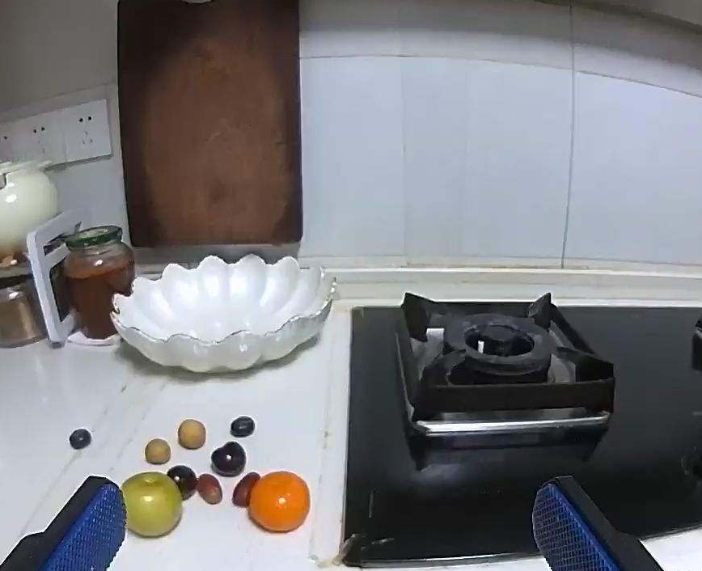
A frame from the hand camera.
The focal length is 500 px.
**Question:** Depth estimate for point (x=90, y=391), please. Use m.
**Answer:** 0.505 m

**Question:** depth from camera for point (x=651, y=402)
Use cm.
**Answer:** 45.7 cm

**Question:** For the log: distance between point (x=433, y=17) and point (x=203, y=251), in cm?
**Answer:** 48.4 cm

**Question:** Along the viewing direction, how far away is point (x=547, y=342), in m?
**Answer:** 0.495 m

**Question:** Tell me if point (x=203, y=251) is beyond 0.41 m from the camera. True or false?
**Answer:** true

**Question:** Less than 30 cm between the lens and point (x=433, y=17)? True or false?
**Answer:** false

